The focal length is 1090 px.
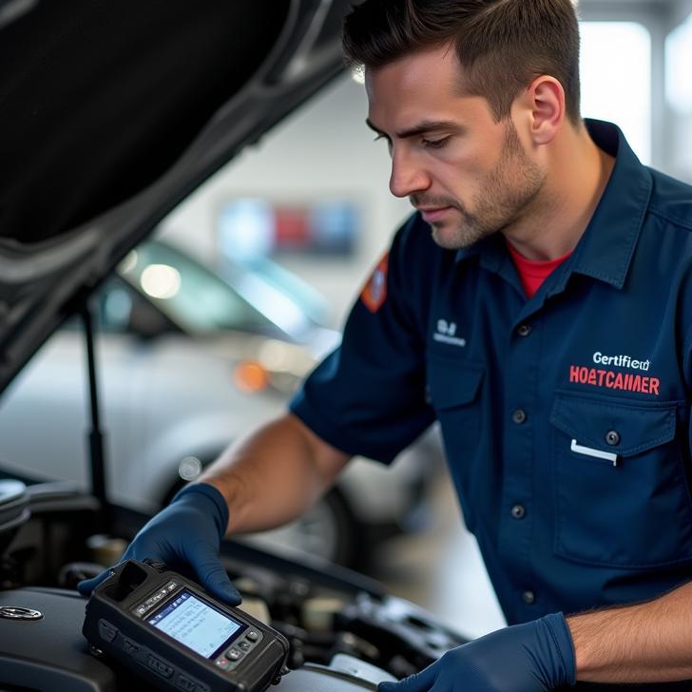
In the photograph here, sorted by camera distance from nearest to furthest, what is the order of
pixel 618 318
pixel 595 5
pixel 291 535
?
pixel 618 318 → pixel 291 535 → pixel 595 5

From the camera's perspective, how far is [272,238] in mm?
11117

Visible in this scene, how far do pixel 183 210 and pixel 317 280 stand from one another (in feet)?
5.35

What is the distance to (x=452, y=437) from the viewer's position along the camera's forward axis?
60.1 inches

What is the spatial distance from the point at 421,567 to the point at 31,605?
11.4 ft

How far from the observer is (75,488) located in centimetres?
176

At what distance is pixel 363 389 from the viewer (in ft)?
5.48

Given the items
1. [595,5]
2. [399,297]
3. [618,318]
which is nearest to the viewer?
[618,318]

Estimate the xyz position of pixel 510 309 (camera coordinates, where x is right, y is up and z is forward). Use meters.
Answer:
(0.22, 0.05, 1.47)

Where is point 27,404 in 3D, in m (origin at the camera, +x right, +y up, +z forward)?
(-1.14, -0.21, 3.90)

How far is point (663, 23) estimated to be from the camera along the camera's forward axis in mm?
10936

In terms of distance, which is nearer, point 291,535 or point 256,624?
point 256,624

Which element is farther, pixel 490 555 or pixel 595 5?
pixel 595 5

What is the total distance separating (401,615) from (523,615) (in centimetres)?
36

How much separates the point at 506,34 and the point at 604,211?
0.84 feet

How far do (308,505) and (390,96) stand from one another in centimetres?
67

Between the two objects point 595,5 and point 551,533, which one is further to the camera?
point 595,5

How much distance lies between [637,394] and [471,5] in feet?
1.66

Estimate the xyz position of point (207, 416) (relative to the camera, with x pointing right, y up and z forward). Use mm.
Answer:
(-492, -253, 3878)

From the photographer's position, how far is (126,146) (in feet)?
5.30

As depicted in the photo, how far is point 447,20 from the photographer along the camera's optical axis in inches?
50.6

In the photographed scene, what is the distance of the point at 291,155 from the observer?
11.1 meters

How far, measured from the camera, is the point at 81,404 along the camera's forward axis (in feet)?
12.7
